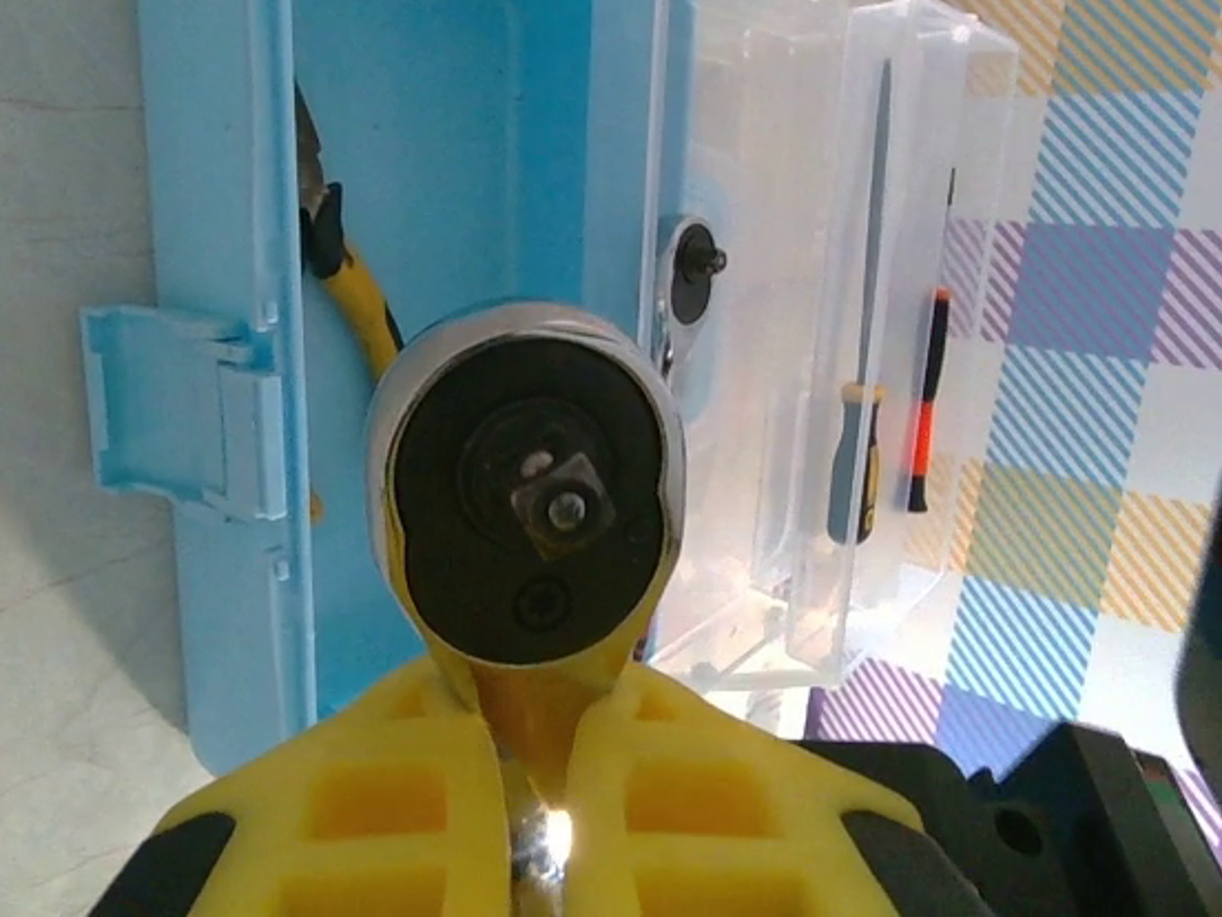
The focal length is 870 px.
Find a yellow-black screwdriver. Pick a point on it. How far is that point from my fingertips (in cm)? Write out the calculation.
Where the fingertips would meet: at (534, 717), depth ≈ 9.3 cm
Yellow-black screwdriver: at (857, 457), depth ≈ 30.7 cm
Ahead = object depth - fingertip depth = 30.7 - 9.3 = 21.4 cm
Right of the fingertips ≈ 11.6 cm
Down from the fingertips ≈ -1.1 cm
Total distance = sqrt(ahead^2 + right^2 + down^2) = sqrt(21.4^2 + 11.6^2 + (-1.1)^2) = 24.4 cm
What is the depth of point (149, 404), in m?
0.217
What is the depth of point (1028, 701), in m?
0.625
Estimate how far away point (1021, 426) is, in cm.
62.3
